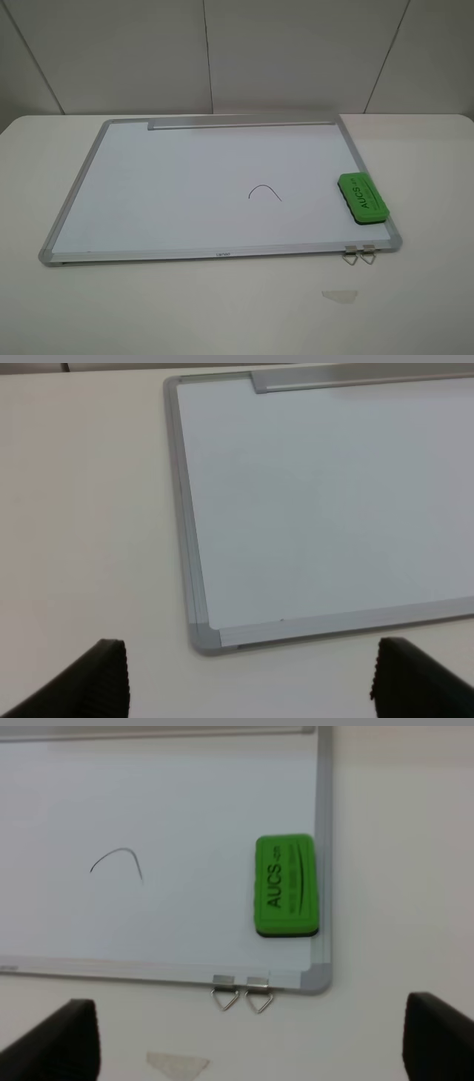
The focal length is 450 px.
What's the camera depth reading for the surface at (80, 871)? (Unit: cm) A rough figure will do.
50
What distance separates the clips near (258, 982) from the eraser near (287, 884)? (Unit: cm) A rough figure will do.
10
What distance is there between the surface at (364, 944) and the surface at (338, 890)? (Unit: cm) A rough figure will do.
6
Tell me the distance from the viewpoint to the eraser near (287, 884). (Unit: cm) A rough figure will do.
43
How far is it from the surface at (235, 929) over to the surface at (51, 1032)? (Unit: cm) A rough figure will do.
35
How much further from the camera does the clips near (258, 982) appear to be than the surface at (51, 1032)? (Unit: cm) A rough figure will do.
30
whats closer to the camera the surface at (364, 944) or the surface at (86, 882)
surface at (364, 944)
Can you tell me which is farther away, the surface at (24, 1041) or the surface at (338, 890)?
surface at (338, 890)
